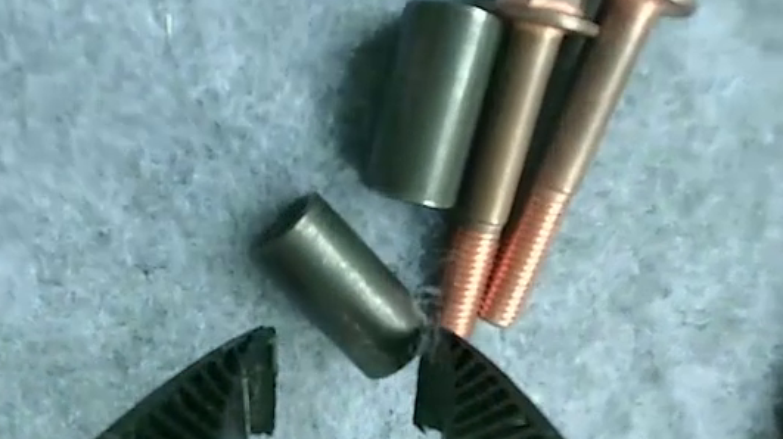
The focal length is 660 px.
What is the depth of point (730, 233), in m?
0.138
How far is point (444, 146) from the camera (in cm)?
11.5
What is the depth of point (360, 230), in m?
0.133
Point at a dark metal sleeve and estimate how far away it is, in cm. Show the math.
Location: (447, 49)
Endpoints: (409, 200), (457, 4)
Size in pixels = sqrt((457 - 409)^2 + (200 - 4)^2) = 202 px
Physical size ≈ 3.3 cm
Distance from the camera = focal length * physical size / size in pixels = 660 * 3.3 / 202 = 10.8 cm
